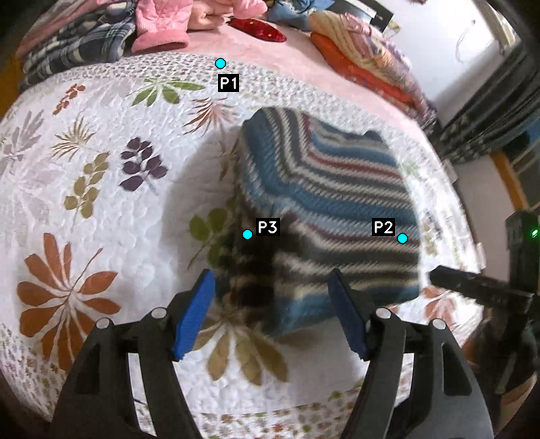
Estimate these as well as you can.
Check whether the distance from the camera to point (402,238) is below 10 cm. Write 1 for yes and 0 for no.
0
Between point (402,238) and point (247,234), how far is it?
18.7 cm
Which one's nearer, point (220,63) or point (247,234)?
point (247,234)
